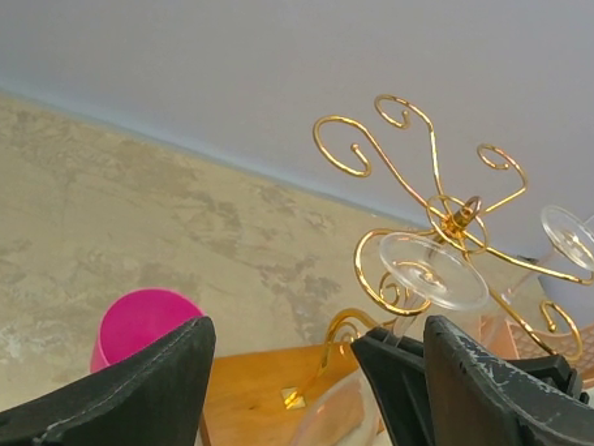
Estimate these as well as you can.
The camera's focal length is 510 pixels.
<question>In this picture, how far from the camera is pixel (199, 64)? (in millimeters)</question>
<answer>Roughly 714 mm.</answer>
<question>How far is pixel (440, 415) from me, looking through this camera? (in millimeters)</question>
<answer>Roughly 119 mm.</answer>
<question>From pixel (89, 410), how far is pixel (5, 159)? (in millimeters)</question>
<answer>Roughly 639 mm.</answer>
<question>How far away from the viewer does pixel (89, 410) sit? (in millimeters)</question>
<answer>Roughly 82 mm.</answer>
